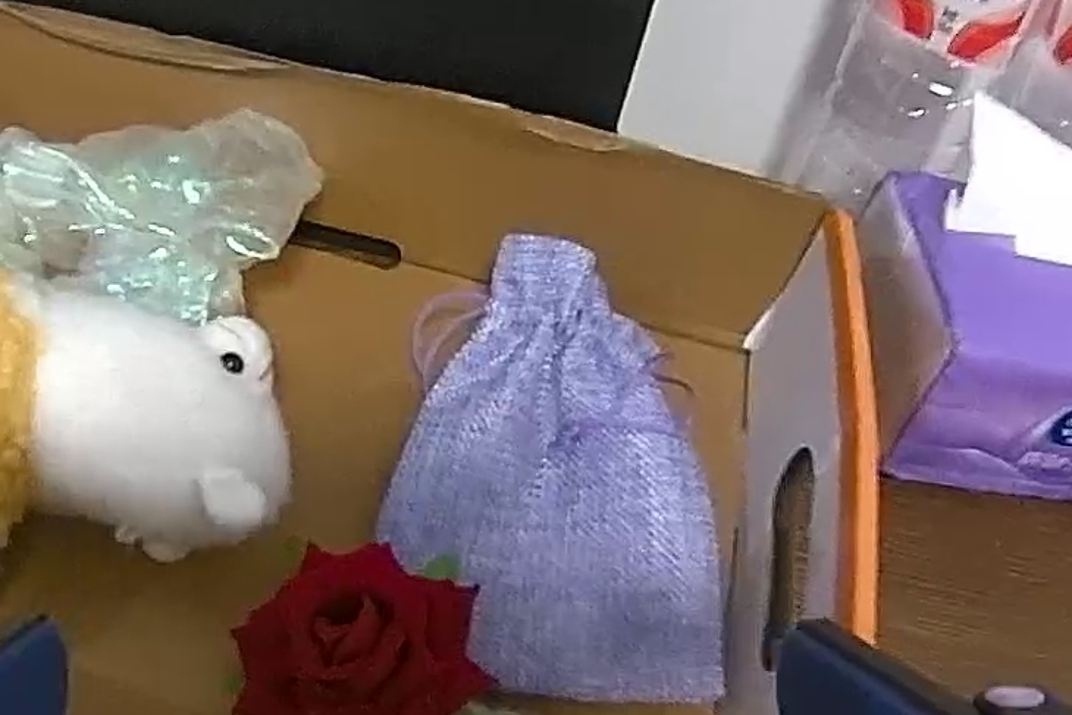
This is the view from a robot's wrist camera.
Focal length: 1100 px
is the lilac pouch more than 17 cm across
no

If the robot picked up the lilac pouch, would it need to carry it left or right to reach the purple tissue pack?
right

